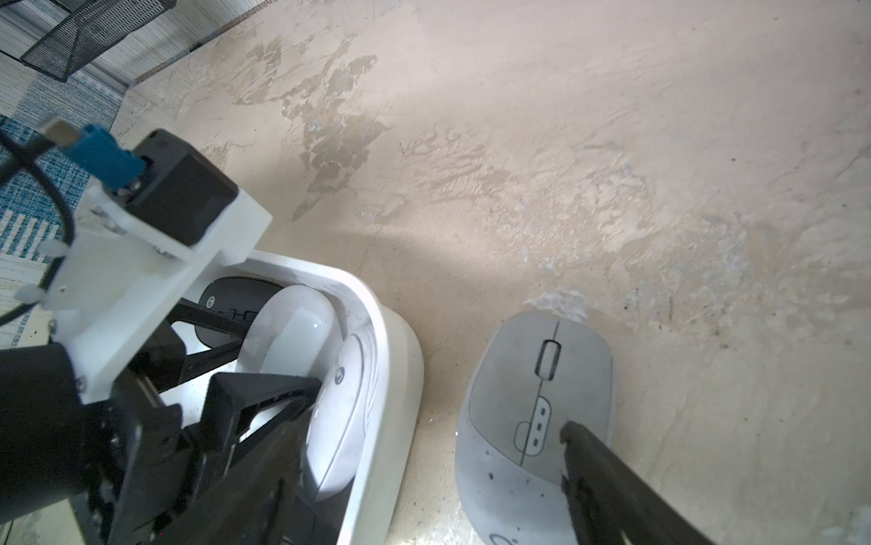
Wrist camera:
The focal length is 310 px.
Operator: side-to-side offset of the grey mouse at (542, 381) from fingertips
No need to be exact. Say it as you would aloud.
Robot: Five centimetres right.
Operator: If we only count the gripper's forward direction, how far is the grey mouse at (542, 381) from the fingertips? No need to be exact. Say it as you would aloud.
Robot: Four centimetres.
